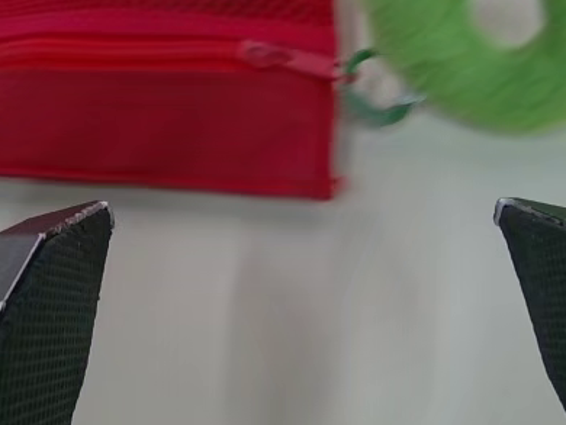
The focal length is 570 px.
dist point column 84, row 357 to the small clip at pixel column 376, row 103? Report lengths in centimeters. ~10.7 cm.
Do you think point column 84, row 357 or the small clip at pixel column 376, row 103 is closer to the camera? Point column 84, row 357.
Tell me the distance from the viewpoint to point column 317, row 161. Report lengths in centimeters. ~15.2 cm.
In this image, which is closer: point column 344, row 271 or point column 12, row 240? Point column 12, row 240.
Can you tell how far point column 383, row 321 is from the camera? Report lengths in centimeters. ~13.2 cm.
